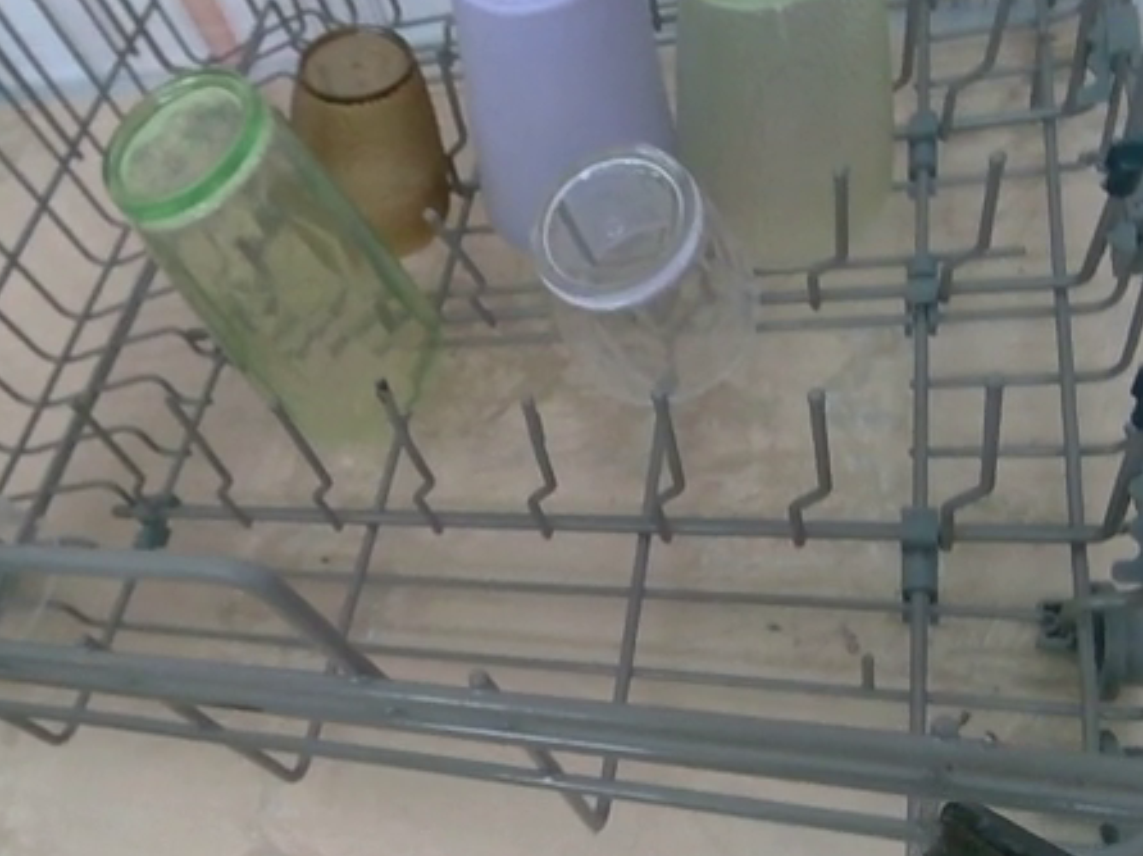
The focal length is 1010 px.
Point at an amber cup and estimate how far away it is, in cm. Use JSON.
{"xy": [365, 116], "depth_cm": 40.5}
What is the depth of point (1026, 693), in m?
0.318
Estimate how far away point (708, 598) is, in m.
0.370
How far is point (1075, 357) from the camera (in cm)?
37.0
